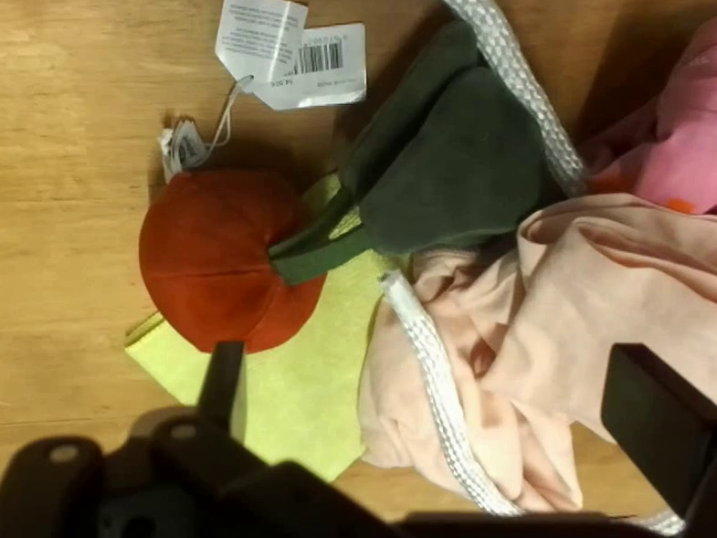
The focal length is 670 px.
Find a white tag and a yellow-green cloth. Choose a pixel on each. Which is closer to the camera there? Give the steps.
White tag: at (324, 82), depth ≈ 27.6 cm
Yellow-green cloth: at (300, 374), depth ≈ 34.6 cm
Comparison: 27.6 < 34.6
Answer: white tag
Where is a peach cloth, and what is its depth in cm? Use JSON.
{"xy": [629, 271], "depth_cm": 23.2}
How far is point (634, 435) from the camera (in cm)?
14.6
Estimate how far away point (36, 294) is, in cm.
33.9
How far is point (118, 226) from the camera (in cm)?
31.5
